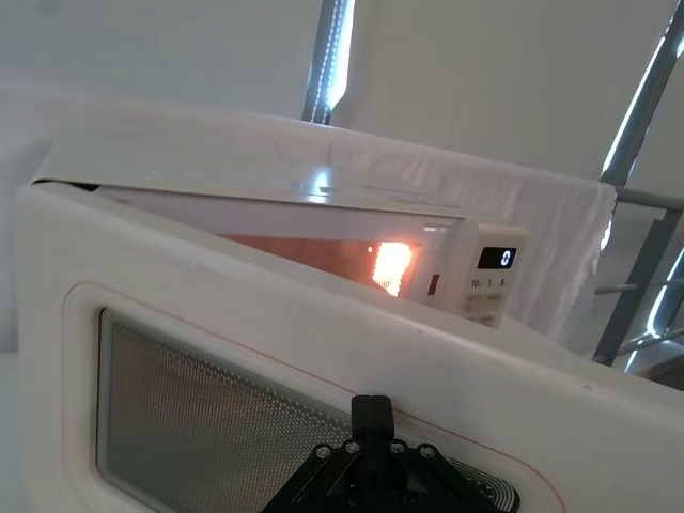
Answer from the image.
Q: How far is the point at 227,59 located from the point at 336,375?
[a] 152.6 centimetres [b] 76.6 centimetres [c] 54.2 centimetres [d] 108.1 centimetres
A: b
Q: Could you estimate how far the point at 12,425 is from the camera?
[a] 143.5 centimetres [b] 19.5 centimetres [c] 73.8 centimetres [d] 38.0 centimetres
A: d
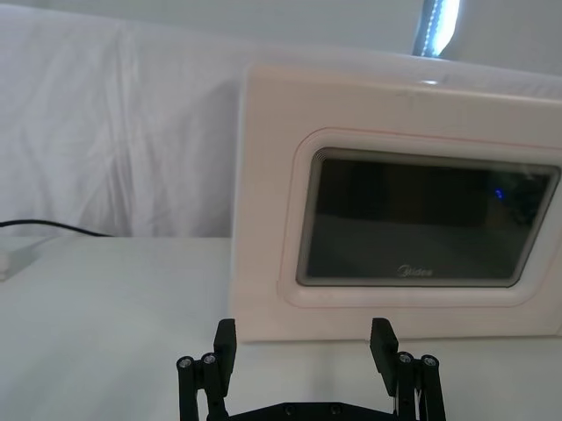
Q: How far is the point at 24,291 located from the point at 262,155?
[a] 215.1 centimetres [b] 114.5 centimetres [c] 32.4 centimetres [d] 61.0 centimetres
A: c
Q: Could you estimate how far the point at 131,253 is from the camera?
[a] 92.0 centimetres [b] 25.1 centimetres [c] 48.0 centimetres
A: c
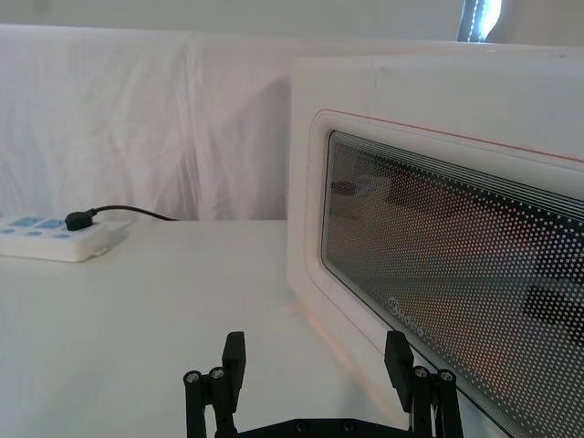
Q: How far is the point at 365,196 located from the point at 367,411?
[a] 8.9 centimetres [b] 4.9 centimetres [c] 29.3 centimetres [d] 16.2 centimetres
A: d
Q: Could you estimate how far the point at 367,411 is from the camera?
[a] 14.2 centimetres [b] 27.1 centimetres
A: b
